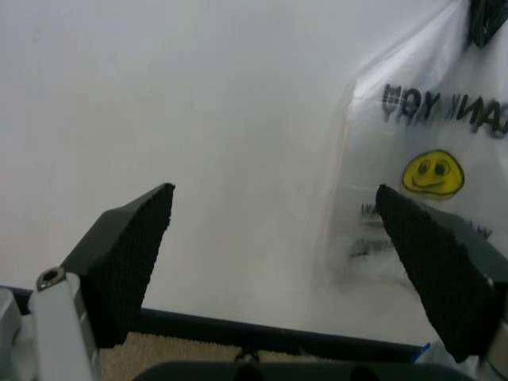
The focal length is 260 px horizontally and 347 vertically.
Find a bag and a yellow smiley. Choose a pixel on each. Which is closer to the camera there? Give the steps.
Bag: at (424, 123), depth: about 38.8 cm
Yellow smiley: at (432, 174), depth: about 43.1 cm
Comparison: 38.8 < 43.1
Answer: bag
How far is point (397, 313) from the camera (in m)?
0.543
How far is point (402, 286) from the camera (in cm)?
51.7
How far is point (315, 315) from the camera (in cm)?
54.5
